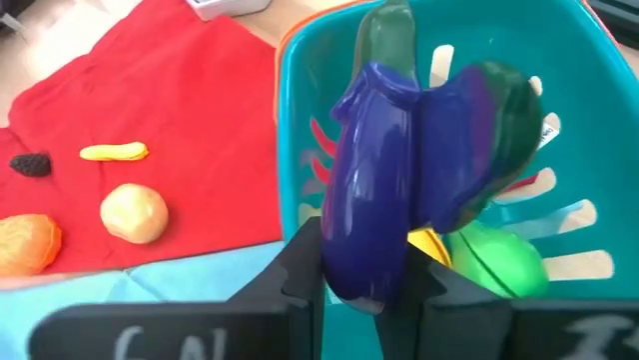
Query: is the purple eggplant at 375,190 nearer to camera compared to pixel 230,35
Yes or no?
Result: yes
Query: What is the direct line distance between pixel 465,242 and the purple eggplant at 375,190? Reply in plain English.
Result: The distance is about 156 mm.
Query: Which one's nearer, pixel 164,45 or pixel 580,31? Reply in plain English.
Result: Pixel 580,31, it seems.
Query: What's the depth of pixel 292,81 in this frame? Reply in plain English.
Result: That's 177 mm.
